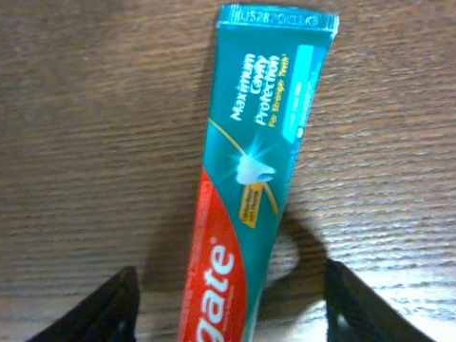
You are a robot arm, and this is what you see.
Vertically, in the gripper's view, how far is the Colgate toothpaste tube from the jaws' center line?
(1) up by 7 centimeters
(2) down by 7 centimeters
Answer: 1
